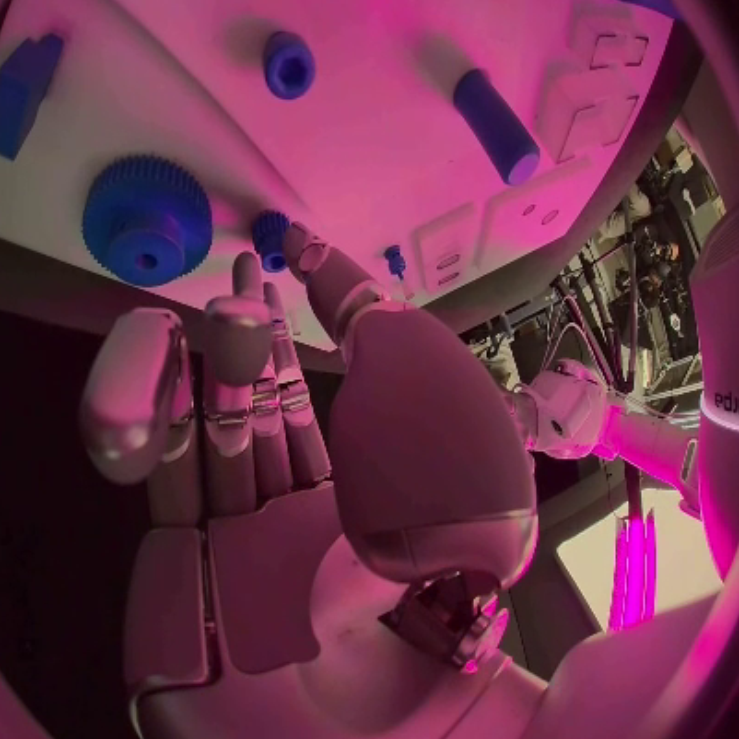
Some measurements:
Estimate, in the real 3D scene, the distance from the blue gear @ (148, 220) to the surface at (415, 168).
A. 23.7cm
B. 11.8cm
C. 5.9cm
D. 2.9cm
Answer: B
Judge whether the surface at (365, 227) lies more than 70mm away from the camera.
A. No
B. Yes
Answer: B
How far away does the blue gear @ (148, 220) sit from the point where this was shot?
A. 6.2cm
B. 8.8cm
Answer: A
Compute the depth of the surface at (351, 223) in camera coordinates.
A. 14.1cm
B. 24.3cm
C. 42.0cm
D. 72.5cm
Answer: A
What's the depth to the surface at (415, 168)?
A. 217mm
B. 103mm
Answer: B
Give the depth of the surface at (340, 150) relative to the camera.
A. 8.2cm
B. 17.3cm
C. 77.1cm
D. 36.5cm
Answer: A
